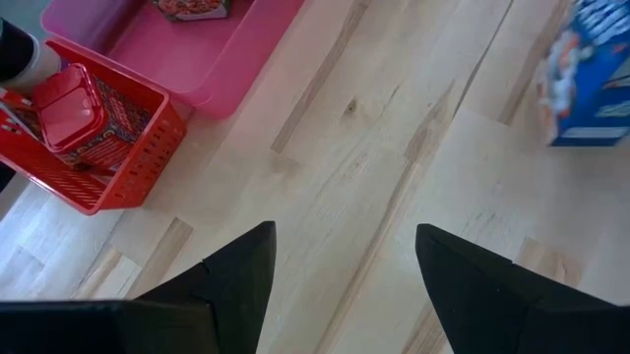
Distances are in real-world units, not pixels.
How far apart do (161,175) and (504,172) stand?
30.2 cm

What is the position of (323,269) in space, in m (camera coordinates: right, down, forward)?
(0.005, 0.073, 0.258)

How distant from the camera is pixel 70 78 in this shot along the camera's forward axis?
0.239 m

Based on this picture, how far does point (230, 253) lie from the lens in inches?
3.15

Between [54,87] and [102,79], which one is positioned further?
[102,79]

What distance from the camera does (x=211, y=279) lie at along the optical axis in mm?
66

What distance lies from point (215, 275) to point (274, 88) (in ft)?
0.869

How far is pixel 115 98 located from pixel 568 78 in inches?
13.42

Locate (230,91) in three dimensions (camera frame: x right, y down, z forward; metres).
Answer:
(-0.077, -0.078, 0.282)

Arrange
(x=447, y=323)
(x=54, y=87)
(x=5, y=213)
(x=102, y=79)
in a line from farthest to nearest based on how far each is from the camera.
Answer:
(x=5, y=213)
(x=102, y=79)
(x=54, y=87)
(x=447, y=323)

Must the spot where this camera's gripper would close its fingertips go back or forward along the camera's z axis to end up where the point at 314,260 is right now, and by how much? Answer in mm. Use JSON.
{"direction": "forward", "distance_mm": 151}

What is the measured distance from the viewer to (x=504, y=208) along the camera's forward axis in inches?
9.82

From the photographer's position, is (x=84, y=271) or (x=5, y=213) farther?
(x=5, y=213)

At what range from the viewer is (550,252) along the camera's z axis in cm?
23.7

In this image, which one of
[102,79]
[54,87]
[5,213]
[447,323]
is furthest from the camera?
[5,213]

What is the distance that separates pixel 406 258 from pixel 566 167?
0.146 metres

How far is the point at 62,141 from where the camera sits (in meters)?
0.227

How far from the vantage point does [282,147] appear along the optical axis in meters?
0.291

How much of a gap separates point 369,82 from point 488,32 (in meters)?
0.118

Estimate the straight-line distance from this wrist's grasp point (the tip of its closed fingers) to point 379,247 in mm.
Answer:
156

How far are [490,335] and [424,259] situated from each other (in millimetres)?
33

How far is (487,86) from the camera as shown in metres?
0.277

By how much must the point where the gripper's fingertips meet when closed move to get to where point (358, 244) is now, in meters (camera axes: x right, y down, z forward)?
(0.023, 0.033, 0.150)

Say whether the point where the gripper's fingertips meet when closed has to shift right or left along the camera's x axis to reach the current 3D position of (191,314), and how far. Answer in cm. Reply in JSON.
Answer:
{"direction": "left", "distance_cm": 3.1}

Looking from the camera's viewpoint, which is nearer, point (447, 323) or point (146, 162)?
point (447, 323)

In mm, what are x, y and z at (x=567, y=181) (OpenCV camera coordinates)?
(196, 1, 248)

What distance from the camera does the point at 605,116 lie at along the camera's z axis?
20.8 cm
